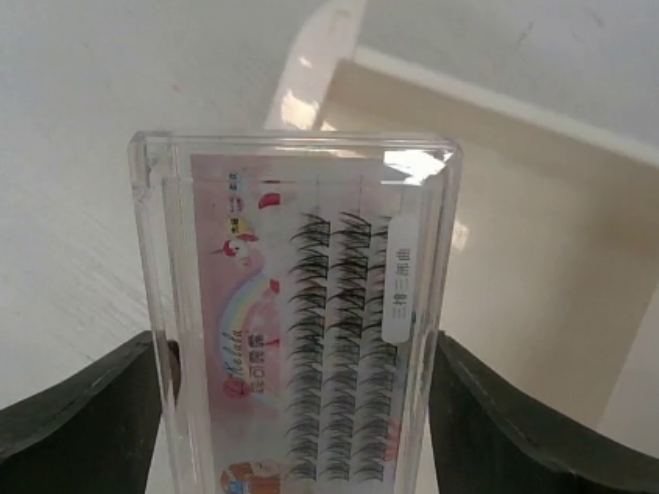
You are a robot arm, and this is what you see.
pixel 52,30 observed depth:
11.7 inches
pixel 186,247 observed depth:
5.3 inches
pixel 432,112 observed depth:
12.6 inches
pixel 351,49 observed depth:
12.2 inches
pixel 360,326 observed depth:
5.7 inches
